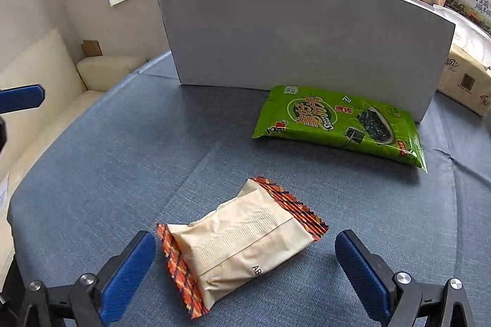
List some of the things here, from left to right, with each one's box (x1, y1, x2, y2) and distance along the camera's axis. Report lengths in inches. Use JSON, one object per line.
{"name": "brown cardboard box", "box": [81, 40, 103, 57], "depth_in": 32.5}
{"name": "beige snack packet", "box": [157, 177, 328, 319], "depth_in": 4.3}
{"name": "green snack packet", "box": [253, 86, 427, 173], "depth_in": 6.5}

